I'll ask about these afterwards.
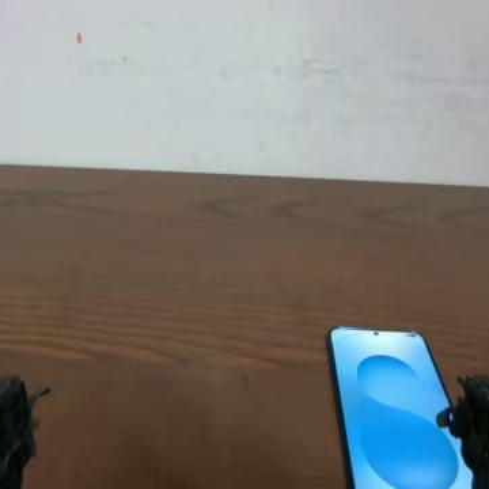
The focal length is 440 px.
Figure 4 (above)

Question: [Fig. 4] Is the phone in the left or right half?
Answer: right

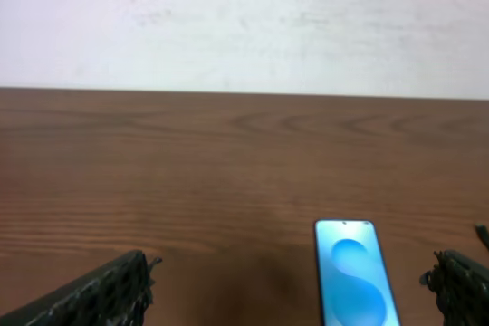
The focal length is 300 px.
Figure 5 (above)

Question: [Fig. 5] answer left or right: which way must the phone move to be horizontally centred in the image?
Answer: left

